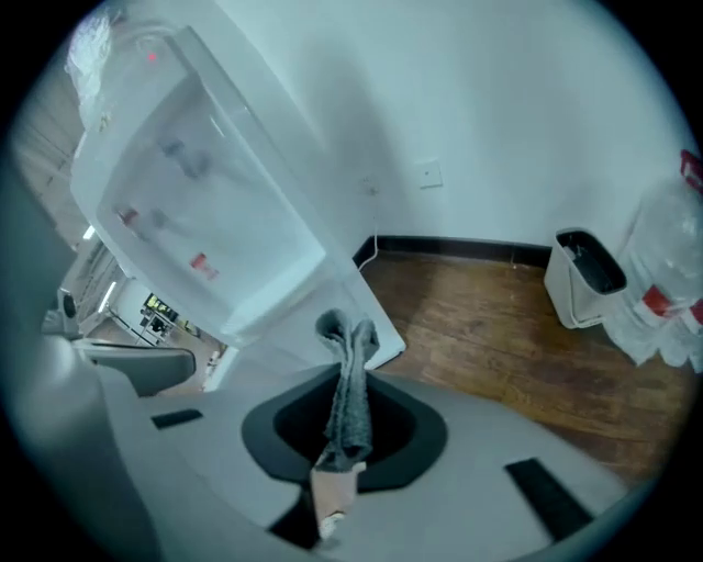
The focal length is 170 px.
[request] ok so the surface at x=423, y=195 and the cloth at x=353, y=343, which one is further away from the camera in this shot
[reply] surface at x=423, y=195
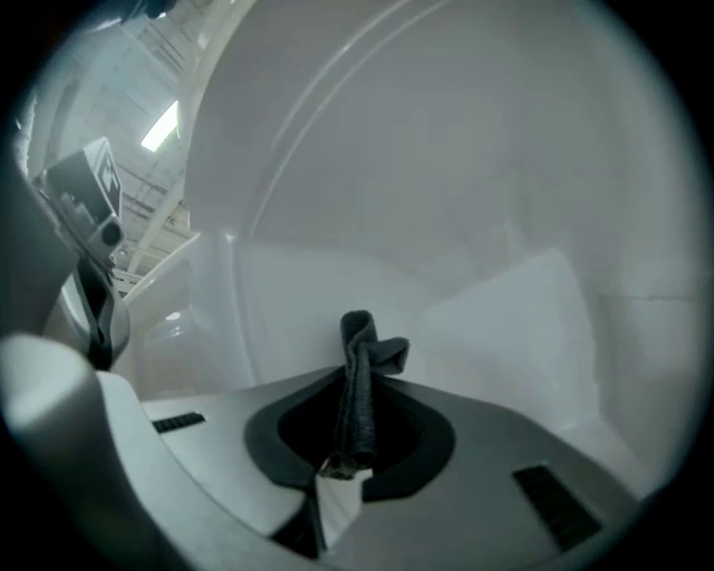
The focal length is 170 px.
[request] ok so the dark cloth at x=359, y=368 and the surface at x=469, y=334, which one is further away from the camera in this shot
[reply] surface at x=469, y=334
